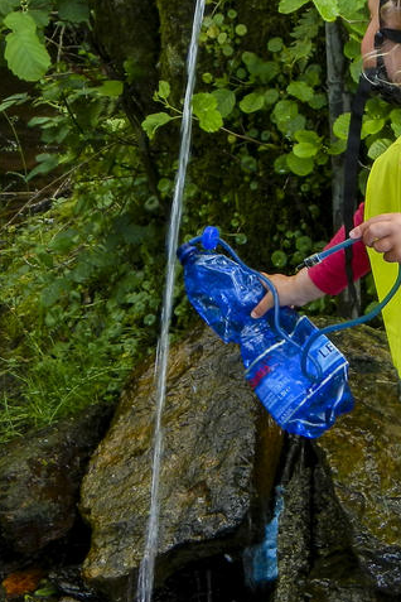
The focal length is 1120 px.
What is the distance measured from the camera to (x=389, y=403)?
113 inches

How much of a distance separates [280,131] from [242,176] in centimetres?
23

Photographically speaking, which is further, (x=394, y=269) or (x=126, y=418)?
(x=126, y=418)

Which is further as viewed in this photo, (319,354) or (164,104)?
(164,104)

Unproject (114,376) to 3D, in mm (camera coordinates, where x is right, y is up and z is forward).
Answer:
(-287, -250, 3733)

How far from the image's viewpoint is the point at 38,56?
9.56 ft

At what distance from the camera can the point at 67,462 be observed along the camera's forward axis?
11.3 feet

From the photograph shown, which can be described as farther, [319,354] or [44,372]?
[44,372]

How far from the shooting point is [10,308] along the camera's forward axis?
4.78 meters

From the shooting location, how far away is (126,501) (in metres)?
3.04

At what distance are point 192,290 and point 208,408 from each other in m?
0.59

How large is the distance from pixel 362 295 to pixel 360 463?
67 centimetres

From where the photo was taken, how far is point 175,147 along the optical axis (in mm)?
3549

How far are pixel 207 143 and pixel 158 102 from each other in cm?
20

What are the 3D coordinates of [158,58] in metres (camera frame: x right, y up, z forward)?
(-0.13, 0.76, 3.48)

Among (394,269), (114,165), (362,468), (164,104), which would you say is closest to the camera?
(394,269)

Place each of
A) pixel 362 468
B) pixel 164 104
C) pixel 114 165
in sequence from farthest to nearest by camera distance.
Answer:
pixel 114 165 → pixel 164 104 → pixel 362 468

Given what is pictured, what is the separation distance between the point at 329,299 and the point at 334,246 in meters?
1.20

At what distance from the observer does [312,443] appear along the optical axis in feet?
9.52

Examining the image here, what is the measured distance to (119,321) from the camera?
12.6 feet

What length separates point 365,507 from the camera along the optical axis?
8.55 ft

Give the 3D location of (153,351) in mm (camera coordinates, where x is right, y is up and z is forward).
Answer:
(-155, -165, 3686)

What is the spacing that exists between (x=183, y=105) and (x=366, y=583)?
1454 mm
